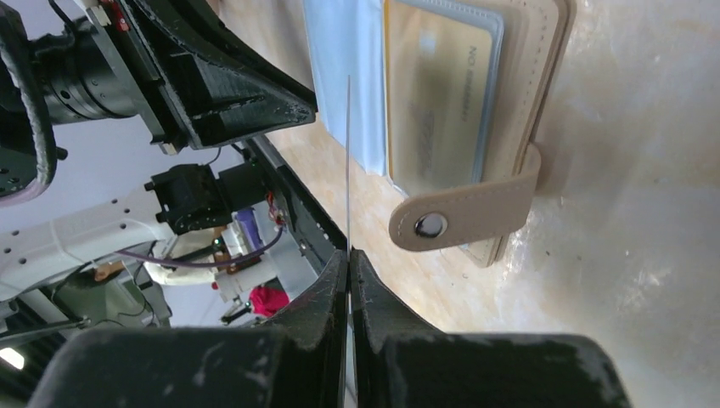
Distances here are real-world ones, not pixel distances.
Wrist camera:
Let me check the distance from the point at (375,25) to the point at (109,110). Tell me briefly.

Somewhere around 7.9 inches.

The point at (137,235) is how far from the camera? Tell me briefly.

Approximately 17.9 inches.

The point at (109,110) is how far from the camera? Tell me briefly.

9.7 inches, roughly.

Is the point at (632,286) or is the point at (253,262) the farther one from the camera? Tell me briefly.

Looks like the point at (253,262).

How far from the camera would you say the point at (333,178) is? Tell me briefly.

Close to 11.8 inches.

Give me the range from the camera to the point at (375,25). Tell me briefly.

Maybe 6.1 inches.

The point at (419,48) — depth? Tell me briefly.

5.5 inches from the camera.

